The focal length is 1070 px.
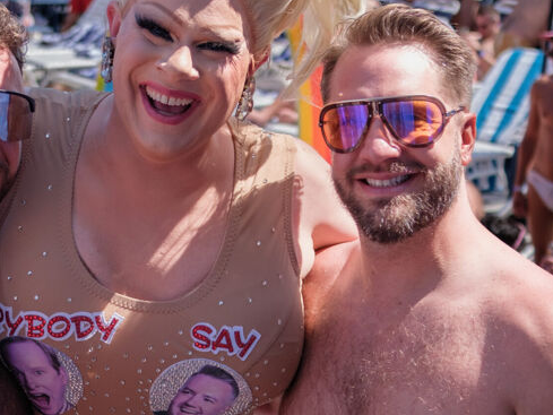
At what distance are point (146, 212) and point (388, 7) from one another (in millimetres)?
646

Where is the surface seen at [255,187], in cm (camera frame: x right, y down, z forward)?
(-5, -4, 231)

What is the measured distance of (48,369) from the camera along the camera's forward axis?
6.98 ft

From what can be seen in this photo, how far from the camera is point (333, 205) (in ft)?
7.83

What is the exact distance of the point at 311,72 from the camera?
2.49 metres

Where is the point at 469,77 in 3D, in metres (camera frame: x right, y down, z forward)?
(0.36, -0.25, 2.05)

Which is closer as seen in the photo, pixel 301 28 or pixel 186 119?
pixel 186 119

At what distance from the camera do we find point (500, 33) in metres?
10.2

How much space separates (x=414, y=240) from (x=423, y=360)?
0.22 m

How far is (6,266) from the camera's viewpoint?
7.03 ft

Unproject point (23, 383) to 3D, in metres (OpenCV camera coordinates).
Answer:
(-0.52, 0.37, 2.17)

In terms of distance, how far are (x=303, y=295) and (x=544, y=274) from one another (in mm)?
525

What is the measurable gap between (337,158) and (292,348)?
422 mm

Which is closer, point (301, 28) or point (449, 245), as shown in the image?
point (449, 245)

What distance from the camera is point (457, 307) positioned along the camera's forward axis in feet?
6.46

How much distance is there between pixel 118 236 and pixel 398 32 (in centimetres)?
70

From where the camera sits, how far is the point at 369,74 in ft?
6.51

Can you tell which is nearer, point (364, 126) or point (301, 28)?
point (364, 126)

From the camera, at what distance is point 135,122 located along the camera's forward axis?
6.85 feet

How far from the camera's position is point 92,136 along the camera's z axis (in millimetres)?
2309

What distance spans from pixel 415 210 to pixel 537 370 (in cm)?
34
